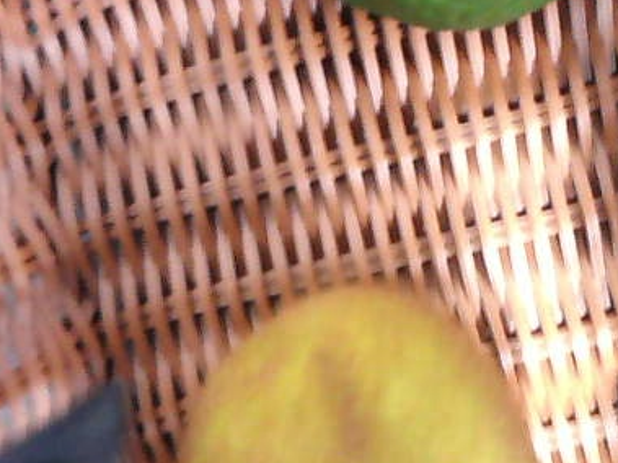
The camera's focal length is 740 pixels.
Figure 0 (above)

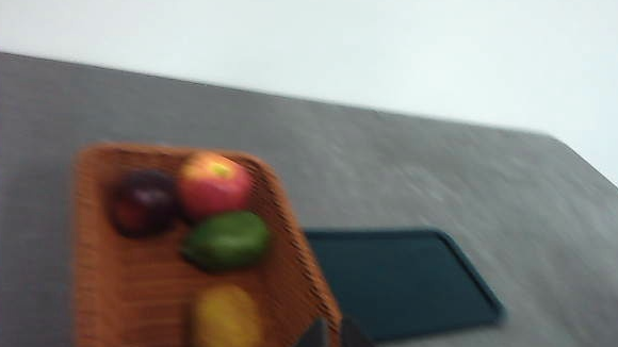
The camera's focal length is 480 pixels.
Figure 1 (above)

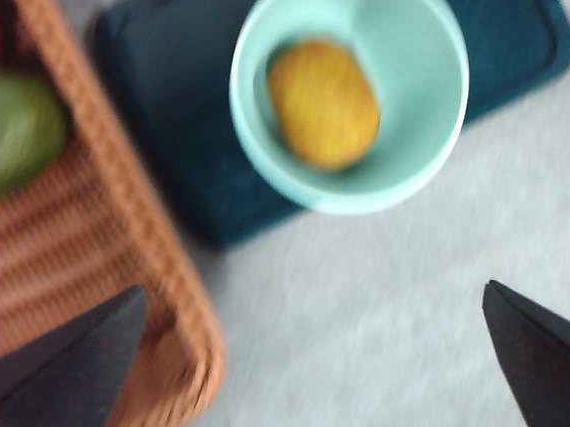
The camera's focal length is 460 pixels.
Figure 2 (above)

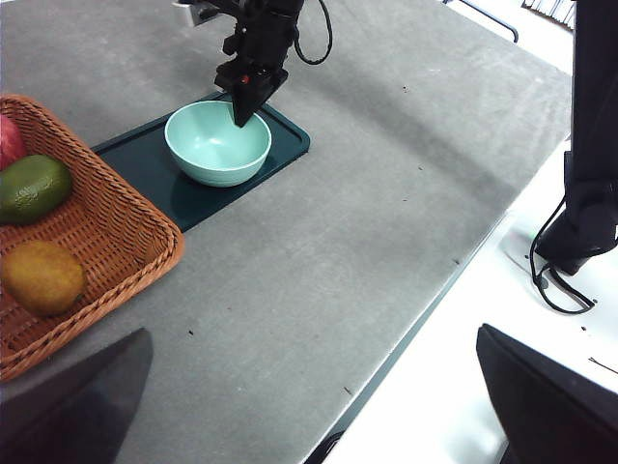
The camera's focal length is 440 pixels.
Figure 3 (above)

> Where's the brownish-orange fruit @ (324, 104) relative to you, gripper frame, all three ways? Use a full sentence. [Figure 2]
The hand-frame displacement from the fingertips to the brownish-orange fruit @ (324, 104) is 0.1 in to the right, 1.1 in up and 5.4 in forward.
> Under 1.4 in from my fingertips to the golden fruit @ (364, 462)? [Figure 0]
yes
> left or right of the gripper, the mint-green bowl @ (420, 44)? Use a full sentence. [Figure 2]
To bring the tool in line with the mint-green bowl @ (420, 44), nudge it right.
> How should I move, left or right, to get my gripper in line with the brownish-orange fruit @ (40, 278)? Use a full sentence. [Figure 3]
The brownish-orange fruit @ (40, 278) is positioned to the gripper's left.
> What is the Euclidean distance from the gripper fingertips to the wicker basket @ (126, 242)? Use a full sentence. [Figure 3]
Measured at the fingertips, my distance to the wicker basket @ (126, 242) is 14.8 in.
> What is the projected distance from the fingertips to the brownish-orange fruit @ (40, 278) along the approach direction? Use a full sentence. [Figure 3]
Projected onto the approach axis, the distance from the fingertips to the brownish-orange fruit @ (40, 278) comes to 8.9 in.
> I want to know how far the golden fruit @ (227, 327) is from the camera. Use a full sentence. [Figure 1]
Measured from the camera, the golden fruit @ (227, 327) is 14.5 in away.
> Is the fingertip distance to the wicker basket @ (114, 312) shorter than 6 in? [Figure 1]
no
